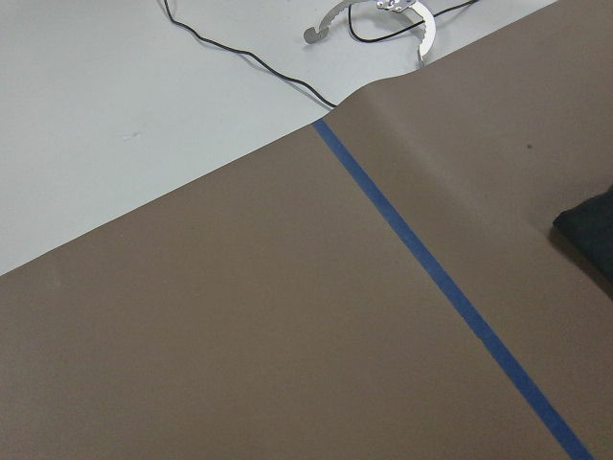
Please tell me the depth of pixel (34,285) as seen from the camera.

32.9 cm

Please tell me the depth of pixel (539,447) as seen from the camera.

23.9 cm

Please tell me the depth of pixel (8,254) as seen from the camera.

47.0 cm

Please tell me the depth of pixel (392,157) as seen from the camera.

34.6 cm

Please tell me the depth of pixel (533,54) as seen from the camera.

38.3 cm

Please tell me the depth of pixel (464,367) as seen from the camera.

26.5 cm

